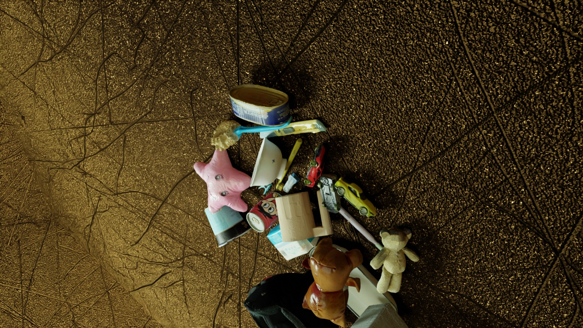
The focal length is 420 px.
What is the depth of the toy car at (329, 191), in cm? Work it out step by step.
Edge pixels: (327, 174), (332, 212)
Real size parallel to the image plane ≈ 8.5 cm
Size in the image = √((332 - 327)² + (212 - 174)²) = 38 px
Depth = focal length × real size / size in the image = 420 × 8.5 / 38 = 93.9 cm
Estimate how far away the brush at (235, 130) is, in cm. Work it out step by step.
Edge pixels: (212, 145), (290, 116)
Real size parallel to the image plane ≈ 19.2 cm
Size in the image = √((290 - 212)² + (145 - 116)²) = 83 px
Depth = focal length × real size / size in the image = 420 × 19.2 / 83 = 97.2 cm
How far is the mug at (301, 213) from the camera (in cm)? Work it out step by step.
Edge pixels: (278, 221), (328, 212)
Real size parallel to the image plane ≈ 11.7 cm
Size in the image = √((328 - 278)² + (221 - 212)²) = 51 px
Depth = focal length × real size / size in the image = 420 × 11.7 / 51 = 96.4 cm
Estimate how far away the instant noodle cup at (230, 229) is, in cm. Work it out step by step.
Edge pixels: (206, 208), (221, 246)
Real size parallel to the image plane ≈ 12.3 cm
Size in the image = √((221 - 206)² + (246 - 208)²) = 41 px
Depth = focal length × real size / size in the image = 420 × 12.3 / 41 = 126.0 cm
